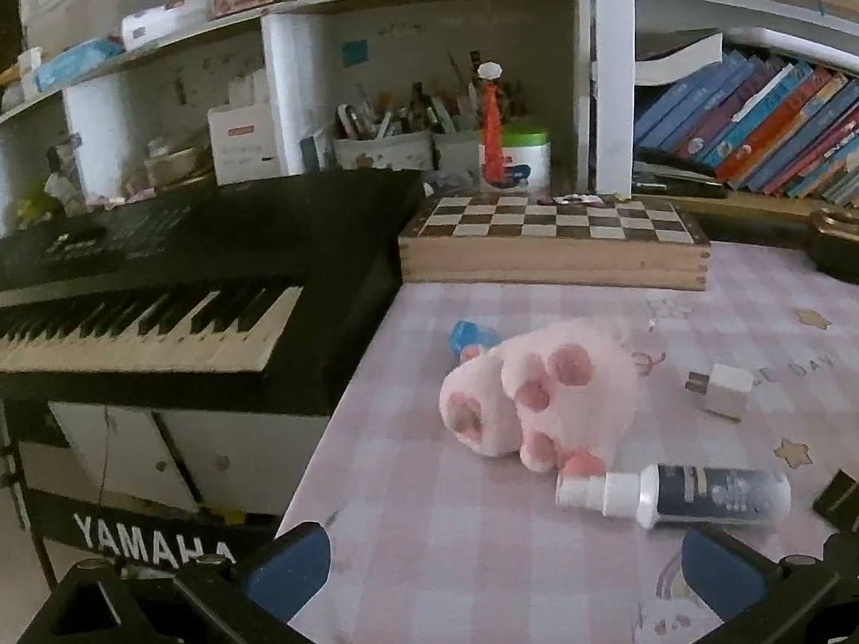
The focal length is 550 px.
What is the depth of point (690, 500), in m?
0.248
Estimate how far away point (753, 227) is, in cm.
60.0
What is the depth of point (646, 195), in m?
0.583
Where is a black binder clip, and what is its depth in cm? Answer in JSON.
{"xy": [852, 502], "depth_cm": 25.4}
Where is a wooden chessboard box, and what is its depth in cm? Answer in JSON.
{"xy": [554, 244], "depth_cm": 47.3}
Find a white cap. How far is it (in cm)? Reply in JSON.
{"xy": [613, 495], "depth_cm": 26.0}
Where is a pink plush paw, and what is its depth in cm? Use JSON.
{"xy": [536, 394], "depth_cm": 27.5}
